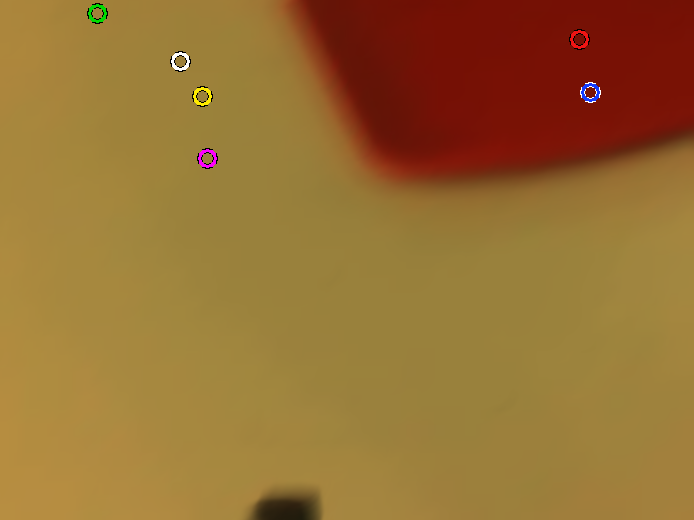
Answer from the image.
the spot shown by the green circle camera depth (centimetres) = 62.5
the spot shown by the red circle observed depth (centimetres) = 60.6
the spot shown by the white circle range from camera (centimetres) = 59.9
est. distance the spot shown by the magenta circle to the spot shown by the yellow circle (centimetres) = 4.6
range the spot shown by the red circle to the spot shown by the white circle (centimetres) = 21.4
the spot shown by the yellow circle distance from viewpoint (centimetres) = 58.2
